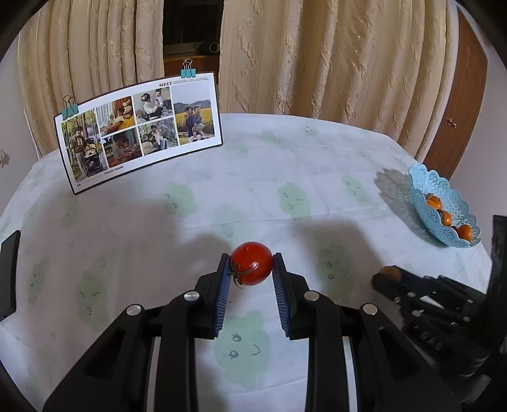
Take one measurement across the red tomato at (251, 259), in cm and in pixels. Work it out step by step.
Physical size ≈ 2.7 cm
Endpoints: (251, 241), (251, 285)
Apparent size = 285 - 241 = 44 px
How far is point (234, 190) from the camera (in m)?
0.263
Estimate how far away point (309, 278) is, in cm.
18.0
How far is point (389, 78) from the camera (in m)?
0.530
